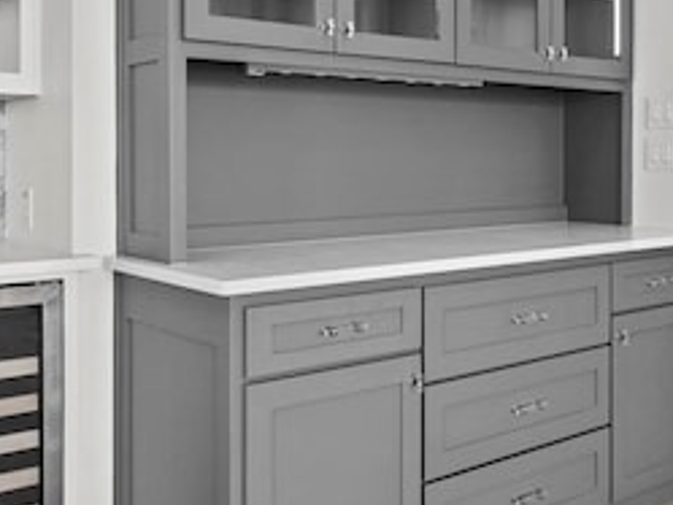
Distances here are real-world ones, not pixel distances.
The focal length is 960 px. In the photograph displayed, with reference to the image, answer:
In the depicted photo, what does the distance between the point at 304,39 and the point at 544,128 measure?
1.32m

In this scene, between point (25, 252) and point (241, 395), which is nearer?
point (241, 395)

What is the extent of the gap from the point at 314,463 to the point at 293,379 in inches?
8.0

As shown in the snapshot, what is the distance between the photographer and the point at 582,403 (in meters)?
2.74

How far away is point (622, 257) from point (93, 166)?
60.1 inches

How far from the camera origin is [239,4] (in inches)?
91.5

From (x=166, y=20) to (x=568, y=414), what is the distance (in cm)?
152

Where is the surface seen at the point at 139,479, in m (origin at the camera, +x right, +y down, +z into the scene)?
(-0.48, 0.55, 2.46)

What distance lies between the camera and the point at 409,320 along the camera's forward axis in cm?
231

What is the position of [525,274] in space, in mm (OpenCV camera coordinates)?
(508, 55, 2550)

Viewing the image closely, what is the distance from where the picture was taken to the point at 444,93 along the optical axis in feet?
10.2

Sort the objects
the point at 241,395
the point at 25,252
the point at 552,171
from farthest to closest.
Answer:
the point at 552,171, the point at 25,252, the point at 241,395

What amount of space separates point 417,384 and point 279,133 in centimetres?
86

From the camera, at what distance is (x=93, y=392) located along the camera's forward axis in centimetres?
250

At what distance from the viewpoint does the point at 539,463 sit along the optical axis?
2641 mm

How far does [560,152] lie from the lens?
3.48 metres

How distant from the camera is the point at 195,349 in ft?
7.13

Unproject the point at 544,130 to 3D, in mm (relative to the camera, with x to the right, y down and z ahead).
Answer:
(763, -445, 3427)

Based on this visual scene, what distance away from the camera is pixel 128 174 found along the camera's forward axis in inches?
96.3

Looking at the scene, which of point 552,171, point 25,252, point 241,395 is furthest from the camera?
point 552,171

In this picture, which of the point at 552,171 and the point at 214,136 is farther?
the point at 552,171

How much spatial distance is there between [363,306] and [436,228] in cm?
98

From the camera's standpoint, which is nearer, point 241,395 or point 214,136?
point 241,395
